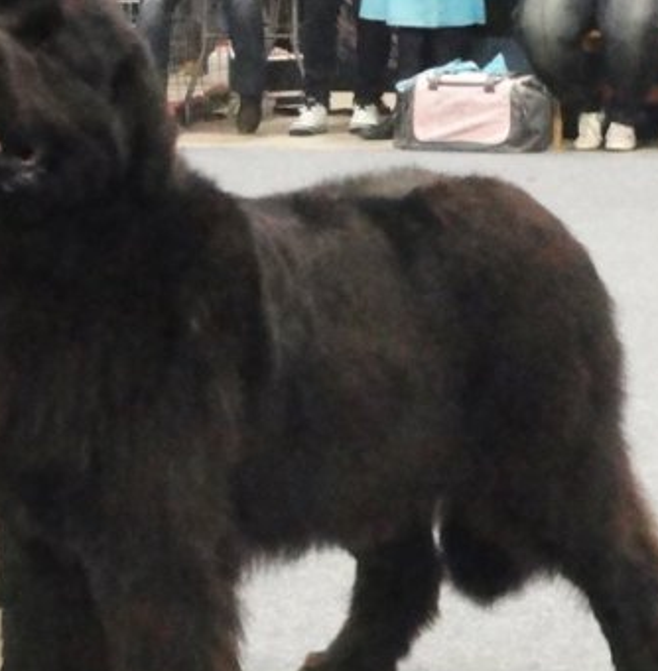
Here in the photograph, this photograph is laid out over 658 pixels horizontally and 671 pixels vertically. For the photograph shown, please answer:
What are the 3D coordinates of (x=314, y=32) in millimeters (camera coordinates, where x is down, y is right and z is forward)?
(-1284, -62, 9227)

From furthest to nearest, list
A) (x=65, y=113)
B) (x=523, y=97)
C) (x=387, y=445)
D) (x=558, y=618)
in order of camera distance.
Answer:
(x=523, y=97), (x=558, y=618), (x=387, y=445), (x=65, y=113)

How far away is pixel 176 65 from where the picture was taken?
9.93 meters

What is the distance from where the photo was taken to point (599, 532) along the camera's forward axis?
114 inches

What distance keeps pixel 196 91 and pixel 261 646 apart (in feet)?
23.2

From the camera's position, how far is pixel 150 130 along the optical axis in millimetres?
2322

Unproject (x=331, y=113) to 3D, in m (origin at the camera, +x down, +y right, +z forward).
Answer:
(-1.06, 0.01, 10.37)

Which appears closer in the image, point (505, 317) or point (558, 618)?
point (505, 317)

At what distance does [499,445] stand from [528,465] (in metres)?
0.05

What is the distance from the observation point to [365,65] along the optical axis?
941 centimetres

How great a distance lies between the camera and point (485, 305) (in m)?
2.81

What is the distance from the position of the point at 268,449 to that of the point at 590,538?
0.54m

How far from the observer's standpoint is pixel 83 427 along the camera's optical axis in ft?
7.90

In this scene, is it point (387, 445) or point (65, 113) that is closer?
point (65, 113)

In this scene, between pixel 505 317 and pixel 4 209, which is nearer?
pixel 4 209

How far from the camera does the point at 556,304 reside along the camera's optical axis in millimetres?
2850

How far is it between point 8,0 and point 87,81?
12 cm

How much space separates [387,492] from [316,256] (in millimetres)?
317

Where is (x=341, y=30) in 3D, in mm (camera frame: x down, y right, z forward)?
(-1395, 59, 9967)

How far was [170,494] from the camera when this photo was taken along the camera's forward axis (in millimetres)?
2442

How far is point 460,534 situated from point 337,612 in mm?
480

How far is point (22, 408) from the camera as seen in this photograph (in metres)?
2.41

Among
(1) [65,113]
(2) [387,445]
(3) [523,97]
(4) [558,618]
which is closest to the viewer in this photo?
(1) [65,113]
